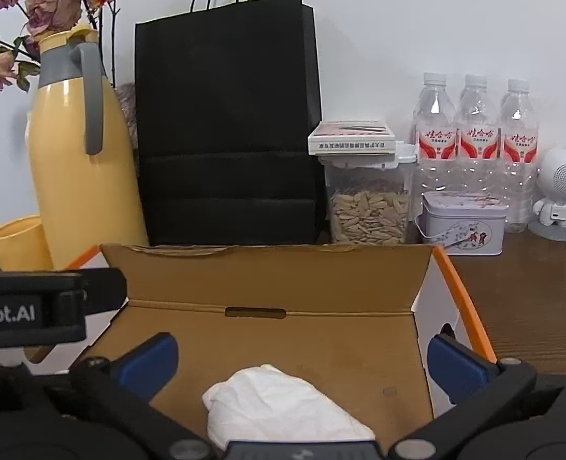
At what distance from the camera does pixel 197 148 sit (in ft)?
1.67

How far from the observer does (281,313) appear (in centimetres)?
35.1

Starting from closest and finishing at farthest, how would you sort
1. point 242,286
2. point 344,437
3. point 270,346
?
point 344,437
point 270,346
point 242,286

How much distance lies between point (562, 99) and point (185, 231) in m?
0.62

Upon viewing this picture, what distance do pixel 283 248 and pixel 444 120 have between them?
32.5 cm

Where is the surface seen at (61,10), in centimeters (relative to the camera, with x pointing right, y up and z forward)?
(-29.6, 29.2, 38.6)

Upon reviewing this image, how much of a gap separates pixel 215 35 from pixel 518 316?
1.581ft

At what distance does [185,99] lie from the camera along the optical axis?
0.49 metres

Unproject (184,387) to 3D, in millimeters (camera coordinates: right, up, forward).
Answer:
(-77, -120, 272)

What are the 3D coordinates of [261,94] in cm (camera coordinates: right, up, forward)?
(-2.8, 16.9, 46.1)

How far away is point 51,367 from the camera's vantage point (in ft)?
0.86

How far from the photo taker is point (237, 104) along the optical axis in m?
0.47

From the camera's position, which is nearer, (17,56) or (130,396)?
(130,396)

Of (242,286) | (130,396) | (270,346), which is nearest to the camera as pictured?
(130,396)

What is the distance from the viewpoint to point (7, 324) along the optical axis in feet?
0.30

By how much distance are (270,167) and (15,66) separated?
0.44 meters

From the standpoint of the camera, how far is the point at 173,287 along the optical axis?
14.32 inches

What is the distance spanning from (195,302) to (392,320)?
188 millimetres

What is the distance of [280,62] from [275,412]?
1.260 feet

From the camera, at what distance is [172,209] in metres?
0.54

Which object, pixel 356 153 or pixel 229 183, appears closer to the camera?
pixel 356 153

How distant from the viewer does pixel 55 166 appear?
0.39 m
